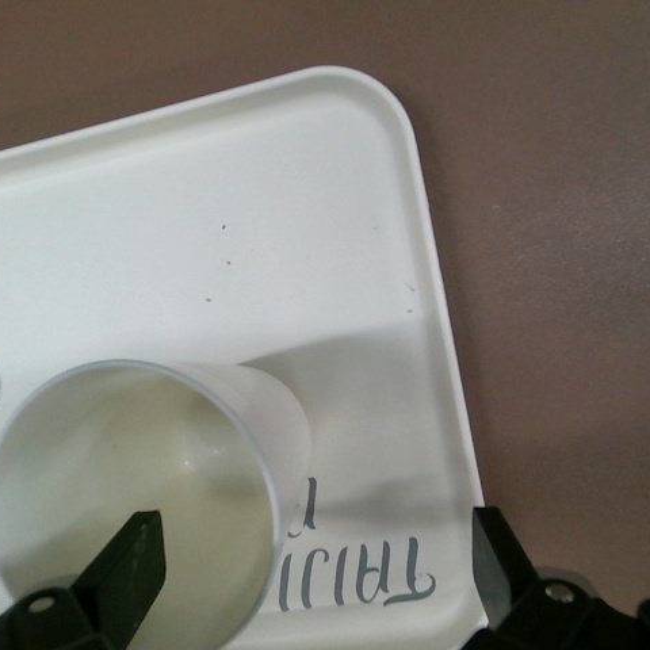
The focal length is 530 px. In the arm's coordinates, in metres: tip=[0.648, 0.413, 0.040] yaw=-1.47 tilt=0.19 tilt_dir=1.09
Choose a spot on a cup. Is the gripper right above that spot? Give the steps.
Cup: at (203, 446)
Going straight down, the gripper lands at: (339, 481)
Offset right in the picture ≈ -0.055 m
Offset up in the picture ≈ 0.013 m
Picture right, in the arm's axes = (cos(yaw), sin(yaw)) = (cos(-1.47), sin(-1.47)) = (0.101, -0.995)
Picture up, in the arm's axes = (-sin(yaw), cos(yaw)) = (0.995, 0.101)
Move = offset right × picture right + offset up × picture up = -0.055 × (0.101, -0.995) + 0.013 × (0.995, 0.101) = (0.007, 0.056) m
Target = tip + move = (0.648, 0.413) + (0.007, 0.056) = (0.655, 0.469) m
Distance to move = √(0.007² + 0.056²) = 0.056 m
Lined up (within 0.02 m)? 0.056 ≥ 0.02, so no
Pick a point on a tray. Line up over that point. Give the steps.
Tray: at (245, 224)
Going straight down, the gripper lands at: (339, 481)
Offset right in the picture ≈ -0.036 m
Offset up in the picture ≈ 0.100 m
Picture right, in the arm's axes = (cos(yaw), sin(yaw)) = (cos(-1.47), sin(-1.47)) = (0.101, -0.995)
Picture up, in the arm's axes = (-sin(yaw), cos(yaw)) = (0.995, 0.101)
Move = offset right × picture right + offset up × picture up = -0.036 × (0.101, -0.995) + 0.100 × (0.995, 0.101) = (0.096, 0.046) m
Target = tip + move = (0.648, 0.413) + (0.096, 0.046) = (0.744, 0.459) m
Distance to move = √(0.096² + 0.046²) = 0.106 m
Lined up to begin with (within 0.02 m)? 0.106 ≥ 0.02, so no
